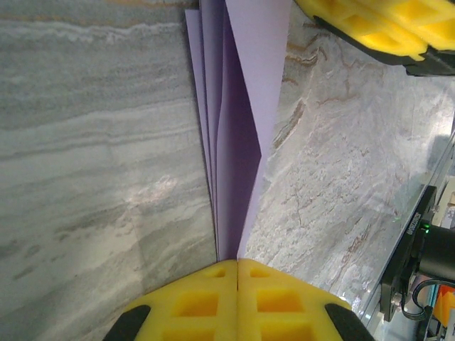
What's the lateral misalignment of the folded lilac paper located at 242,142 relative to the jaws?
2 millimetres right
Estimate how much forward motion is left before the fingertips come level with the folded lilac paper located at 242,142.
13 millimetres
The folded lilac paper located at 242,142: how far above or below the gripper axis, as the wrist camera sees it?
42 millimetres up
